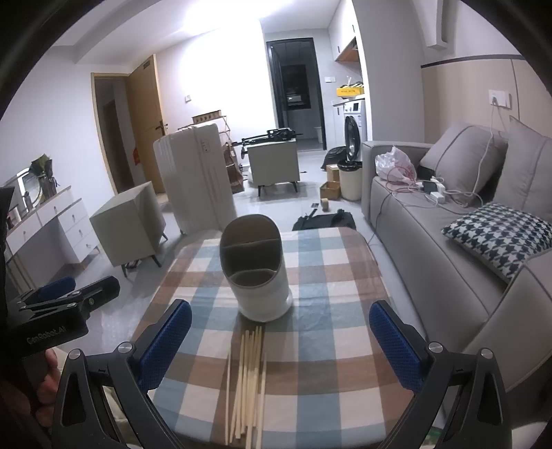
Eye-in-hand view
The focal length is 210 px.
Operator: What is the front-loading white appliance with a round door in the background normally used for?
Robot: It is normally used for washing laundry.
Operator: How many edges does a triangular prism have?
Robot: A triangular prism has nine edges.
Operator: how far the checked worktop near [321, 349] from the empty utensil holder near [257, 273]
Robot: Approximately 17.6 cm.
Operator: What distance separates the empty utensil holder near [257, 273] from the camera?
Robot: Approximately 36.3 cm.
Operator: Say how much deeper the spot at [284, 125] sits than the checked worktop near [321, 349].
Robot: Approximately 283.3 cm.
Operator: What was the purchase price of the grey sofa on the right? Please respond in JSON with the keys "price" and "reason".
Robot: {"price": null, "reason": "The purchase price of the sofa cannot be determined from the photo."}
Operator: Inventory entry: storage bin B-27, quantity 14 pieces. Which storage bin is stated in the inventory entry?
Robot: The inventory entry states storage bin B-27.
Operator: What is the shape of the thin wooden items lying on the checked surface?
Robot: They are long, thin and straight, like slender rods.
